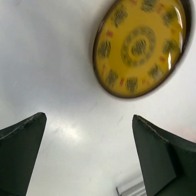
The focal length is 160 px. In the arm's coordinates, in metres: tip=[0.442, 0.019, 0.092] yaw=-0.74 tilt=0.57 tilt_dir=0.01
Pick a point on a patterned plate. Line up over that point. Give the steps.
Patterned plate: pixel (141, 44)
Going straight down, the gripper lands at: (66, 88)
Gap right in the image ~ 0.102 m
Gap up in the image ~ 0.050 m
Image right, in the arm's axes = (cos(yaw), sin(yaw)) = (cos(-0.74), sin(-0.74)) = (0.738, -0.674)
Image up, in the arm's axes = (-sin(yaw), cos(yaw)) = (0.674, 0.738)
Move = gap right * image right + gap up * image up = 0.102 * (0.738, -0.674) + 0.050 * (0.674, 0.738) = (0.109, -0.032) m
Goal = tip + move = (0.442, 0.019) + (0.109, -0.032) = (0.551, -0.013) m
Length of the move = sqrt(0.109**2 + (-0.032)**2) = 0.114 m
Already lined up (within 0.02 m)? 0.114 >= 0.02, so no
